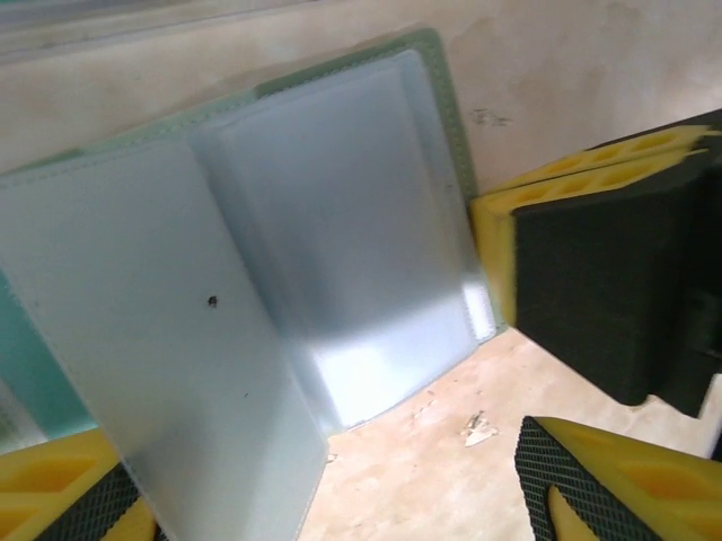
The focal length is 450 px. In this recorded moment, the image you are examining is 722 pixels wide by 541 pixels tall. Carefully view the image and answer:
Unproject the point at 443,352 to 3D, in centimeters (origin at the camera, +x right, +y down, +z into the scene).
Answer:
(3.0, 2.6, 14.7)

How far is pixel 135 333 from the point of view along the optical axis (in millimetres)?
78

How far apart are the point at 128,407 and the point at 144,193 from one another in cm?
4.2

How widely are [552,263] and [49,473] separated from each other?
0.355 feet

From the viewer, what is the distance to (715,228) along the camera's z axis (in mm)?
82

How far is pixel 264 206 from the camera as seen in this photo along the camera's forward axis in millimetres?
115

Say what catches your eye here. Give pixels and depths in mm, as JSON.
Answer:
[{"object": "card holder", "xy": [339, 225], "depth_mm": 123}]

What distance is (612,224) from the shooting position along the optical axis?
0.290 feet

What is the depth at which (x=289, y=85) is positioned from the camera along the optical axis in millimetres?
118

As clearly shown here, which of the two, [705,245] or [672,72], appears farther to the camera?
[672,72]

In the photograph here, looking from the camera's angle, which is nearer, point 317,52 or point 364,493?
point 317,52

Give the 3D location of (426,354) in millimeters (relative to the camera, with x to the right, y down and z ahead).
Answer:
(24, 26, 144)

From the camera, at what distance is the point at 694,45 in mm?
178

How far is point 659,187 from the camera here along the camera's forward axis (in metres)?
0.081

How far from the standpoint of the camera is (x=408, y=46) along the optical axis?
130 mm

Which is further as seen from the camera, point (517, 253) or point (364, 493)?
point (364, 493)

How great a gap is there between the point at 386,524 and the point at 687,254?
0.439 ft

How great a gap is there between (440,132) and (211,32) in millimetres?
67
